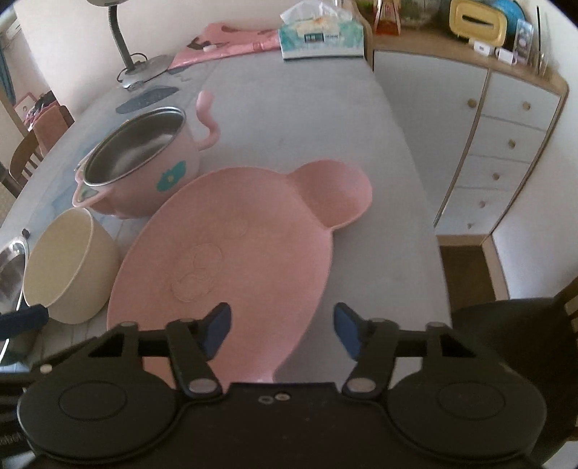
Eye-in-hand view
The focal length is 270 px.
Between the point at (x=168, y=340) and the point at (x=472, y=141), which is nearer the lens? the point at (x=168, y=340)
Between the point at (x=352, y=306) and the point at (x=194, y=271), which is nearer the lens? the point at (x=352, y=306)
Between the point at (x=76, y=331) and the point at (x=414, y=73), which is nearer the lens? the point at (x=76, y=331)
